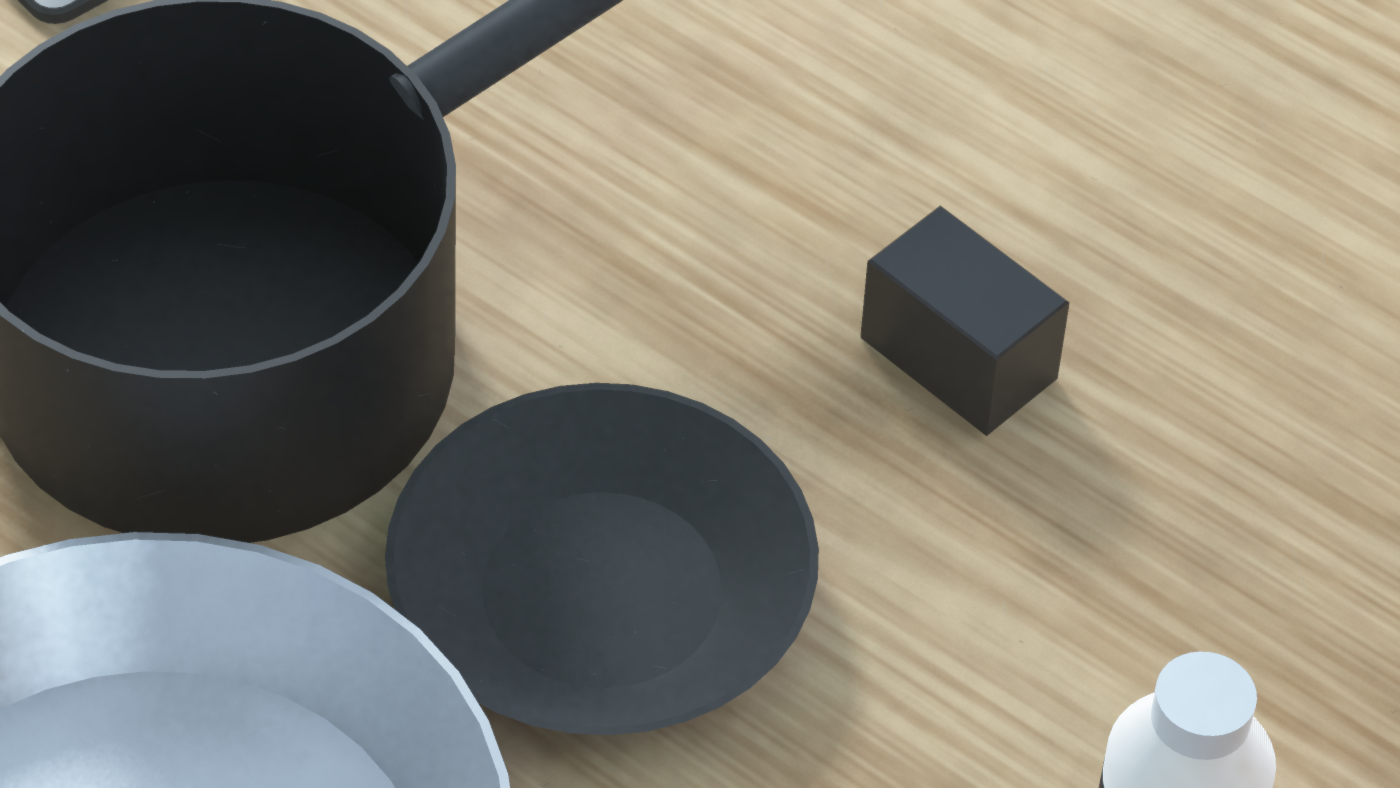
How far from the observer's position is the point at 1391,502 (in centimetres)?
134.9

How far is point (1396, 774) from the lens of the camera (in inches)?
50.38

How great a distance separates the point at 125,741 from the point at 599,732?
15.6cm

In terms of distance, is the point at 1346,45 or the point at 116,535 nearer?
the point at 116,535

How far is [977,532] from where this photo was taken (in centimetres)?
133.6

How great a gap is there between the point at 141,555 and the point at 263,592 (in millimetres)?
42

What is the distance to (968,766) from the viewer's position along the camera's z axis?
1277 millimetres

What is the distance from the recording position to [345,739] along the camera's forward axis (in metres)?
1.27

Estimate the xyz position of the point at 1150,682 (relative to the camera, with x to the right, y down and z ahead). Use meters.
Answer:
(0.150, 0.096, 1.300)

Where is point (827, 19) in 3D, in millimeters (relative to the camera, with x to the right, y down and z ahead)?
(49, -143, 1484)

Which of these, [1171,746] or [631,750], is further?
[631,750]

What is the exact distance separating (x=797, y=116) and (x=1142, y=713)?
354mm

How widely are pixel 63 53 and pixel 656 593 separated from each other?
277 mm

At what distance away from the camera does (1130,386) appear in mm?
1377

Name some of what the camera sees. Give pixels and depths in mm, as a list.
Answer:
- plate (604, 557): 1320 mm

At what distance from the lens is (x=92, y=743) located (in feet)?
4.16

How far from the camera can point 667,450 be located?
1337 millimetres
